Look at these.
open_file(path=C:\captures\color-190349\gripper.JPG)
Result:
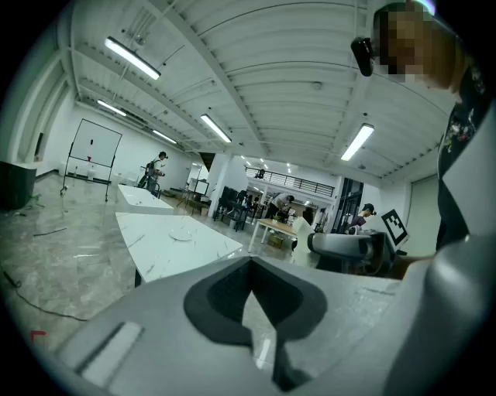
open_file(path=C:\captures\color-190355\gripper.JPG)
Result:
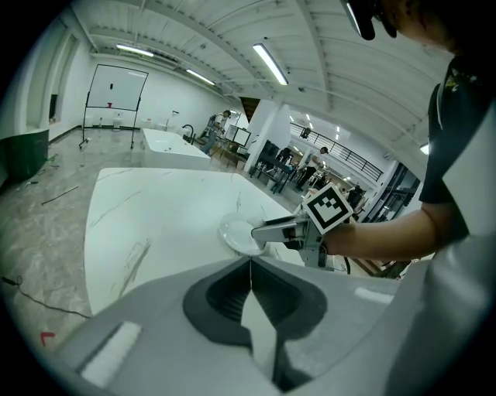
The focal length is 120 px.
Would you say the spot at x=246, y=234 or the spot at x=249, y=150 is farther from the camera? the spot at x=249, y=150
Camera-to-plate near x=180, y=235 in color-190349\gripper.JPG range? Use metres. about 0.70 meters
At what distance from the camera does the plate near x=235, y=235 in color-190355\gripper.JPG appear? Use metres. about 0.30 meters
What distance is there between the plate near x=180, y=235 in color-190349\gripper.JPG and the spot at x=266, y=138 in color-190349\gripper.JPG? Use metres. about 3.36 meters
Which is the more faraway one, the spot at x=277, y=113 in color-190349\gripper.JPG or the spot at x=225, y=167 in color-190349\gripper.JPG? the spot at x=225, y=167 in color-190349\gripper.JPG
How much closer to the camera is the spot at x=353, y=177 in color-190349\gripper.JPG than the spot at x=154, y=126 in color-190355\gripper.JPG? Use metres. 0.51 meters
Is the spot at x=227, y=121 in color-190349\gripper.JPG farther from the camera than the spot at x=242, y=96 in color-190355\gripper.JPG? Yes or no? no
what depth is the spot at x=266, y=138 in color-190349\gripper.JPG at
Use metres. about 3.20 meters
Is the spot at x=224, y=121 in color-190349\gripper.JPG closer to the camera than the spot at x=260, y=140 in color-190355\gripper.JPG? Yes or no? yes
